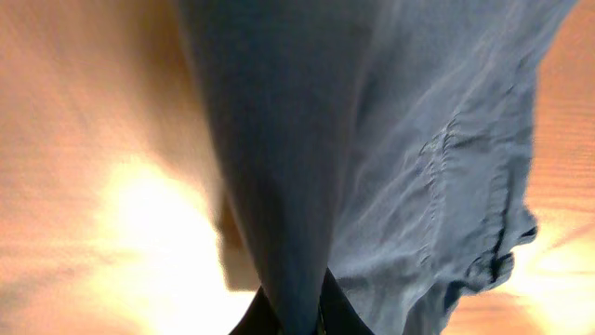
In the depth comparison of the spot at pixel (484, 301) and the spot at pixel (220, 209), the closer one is the spot at pixel (220, 209).
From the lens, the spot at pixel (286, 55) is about six inches away.
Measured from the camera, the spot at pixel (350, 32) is seven inches away.
